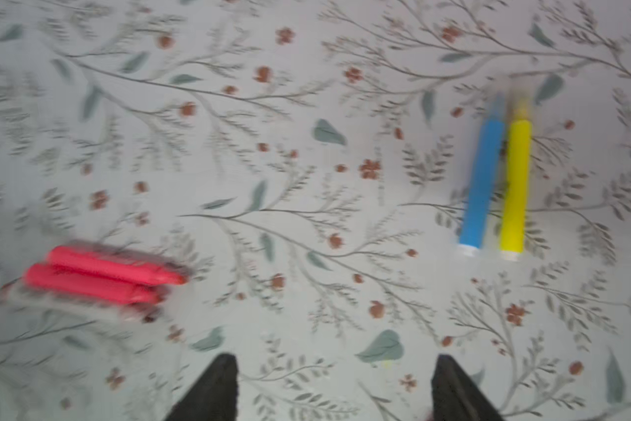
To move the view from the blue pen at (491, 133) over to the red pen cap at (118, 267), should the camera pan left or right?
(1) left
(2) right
1

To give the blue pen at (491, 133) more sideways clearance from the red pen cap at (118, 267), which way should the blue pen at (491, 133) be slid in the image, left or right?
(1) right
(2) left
1

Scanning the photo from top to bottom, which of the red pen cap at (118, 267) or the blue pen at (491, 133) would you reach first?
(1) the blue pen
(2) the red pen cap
1

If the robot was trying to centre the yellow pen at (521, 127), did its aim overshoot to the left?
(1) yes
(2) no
1

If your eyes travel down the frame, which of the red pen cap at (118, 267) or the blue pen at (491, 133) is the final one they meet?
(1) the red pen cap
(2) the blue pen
1

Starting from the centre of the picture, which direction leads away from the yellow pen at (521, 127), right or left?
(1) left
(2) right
1

